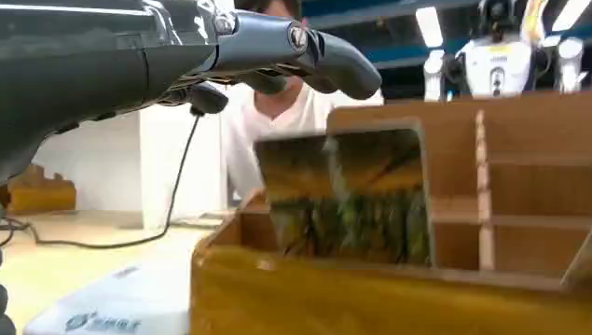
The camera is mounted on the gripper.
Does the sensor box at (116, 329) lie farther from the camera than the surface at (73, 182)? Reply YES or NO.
NO
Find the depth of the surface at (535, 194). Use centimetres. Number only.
17.5
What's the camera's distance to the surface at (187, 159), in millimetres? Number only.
663
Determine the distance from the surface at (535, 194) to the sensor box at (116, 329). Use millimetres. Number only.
197
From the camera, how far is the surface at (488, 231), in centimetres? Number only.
13.6
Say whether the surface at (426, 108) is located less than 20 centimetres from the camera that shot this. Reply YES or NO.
NO
